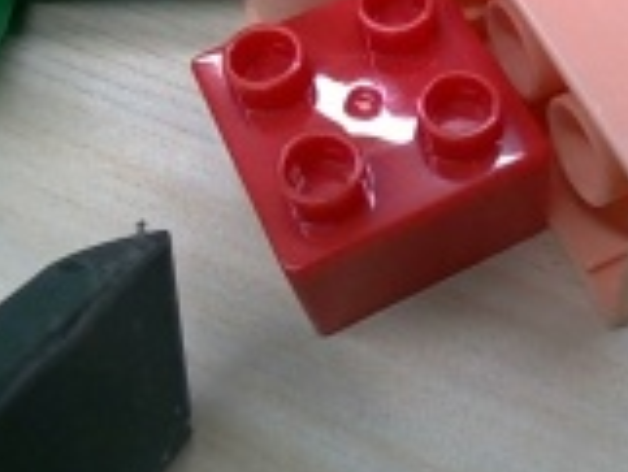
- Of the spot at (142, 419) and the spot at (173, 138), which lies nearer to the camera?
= spot at (142, 419)
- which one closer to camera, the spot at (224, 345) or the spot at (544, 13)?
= spot at (544, 13)
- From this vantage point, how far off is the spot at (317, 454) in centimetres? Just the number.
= 9.9
